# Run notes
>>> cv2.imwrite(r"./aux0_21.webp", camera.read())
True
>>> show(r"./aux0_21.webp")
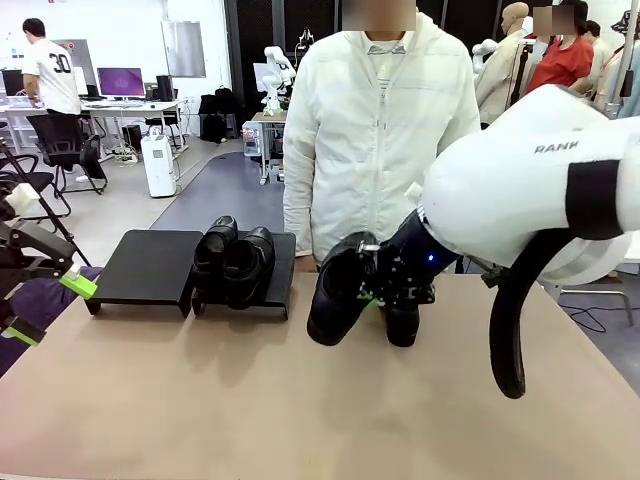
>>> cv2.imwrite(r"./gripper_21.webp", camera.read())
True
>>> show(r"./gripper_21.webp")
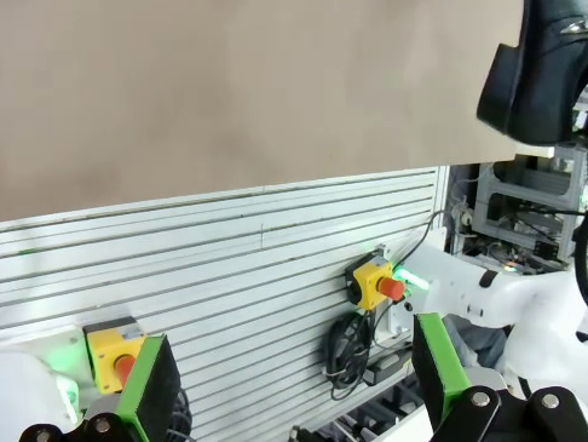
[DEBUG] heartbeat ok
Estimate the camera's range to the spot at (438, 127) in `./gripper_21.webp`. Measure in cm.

67.3

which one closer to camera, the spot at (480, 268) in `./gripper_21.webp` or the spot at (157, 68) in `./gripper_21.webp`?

spot at (157, 68) in `./gripper_21.webp`

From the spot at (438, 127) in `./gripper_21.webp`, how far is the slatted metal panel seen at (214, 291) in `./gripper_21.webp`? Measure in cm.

43.6

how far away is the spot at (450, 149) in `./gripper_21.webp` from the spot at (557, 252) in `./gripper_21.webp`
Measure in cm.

205.0

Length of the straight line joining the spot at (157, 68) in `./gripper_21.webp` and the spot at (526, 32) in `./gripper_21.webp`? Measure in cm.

33.4

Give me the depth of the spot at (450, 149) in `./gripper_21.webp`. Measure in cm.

71.4

